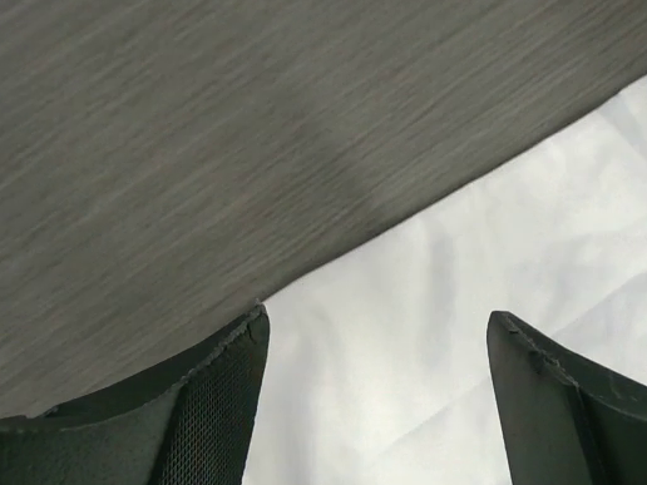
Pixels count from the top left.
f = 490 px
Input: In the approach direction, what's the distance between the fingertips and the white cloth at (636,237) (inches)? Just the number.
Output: 3
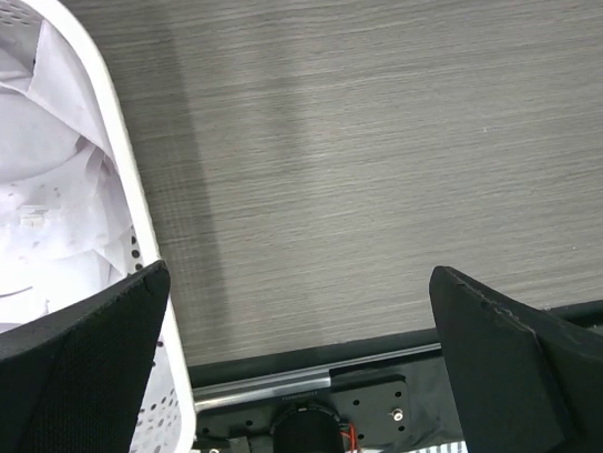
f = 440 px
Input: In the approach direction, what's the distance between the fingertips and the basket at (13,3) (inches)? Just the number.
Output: 6
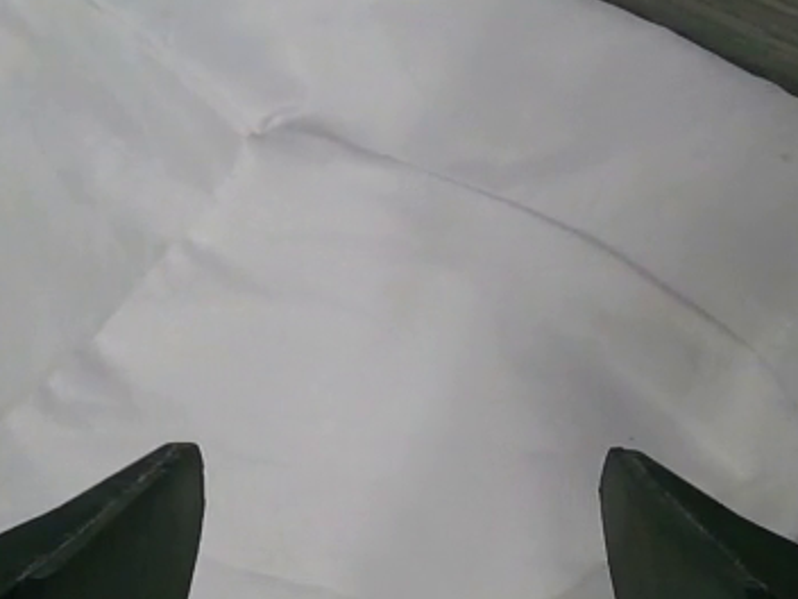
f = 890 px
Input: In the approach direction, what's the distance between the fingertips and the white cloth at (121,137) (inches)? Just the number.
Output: 8
